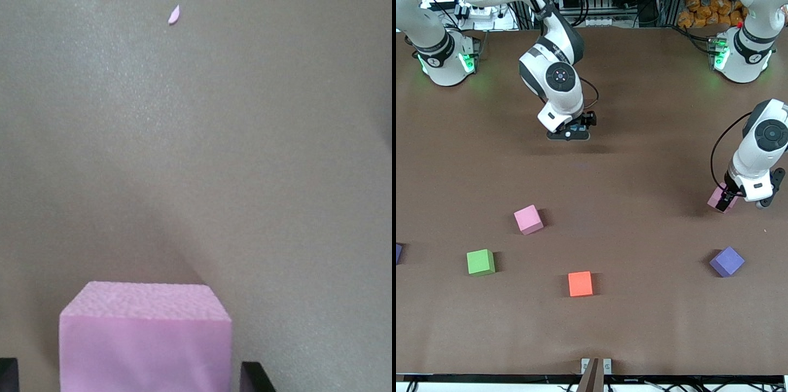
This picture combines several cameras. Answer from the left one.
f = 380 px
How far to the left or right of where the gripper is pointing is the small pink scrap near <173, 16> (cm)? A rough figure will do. 2 cm right
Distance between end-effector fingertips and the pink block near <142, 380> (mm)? 38 mm
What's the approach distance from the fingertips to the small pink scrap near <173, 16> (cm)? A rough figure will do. 3 cm
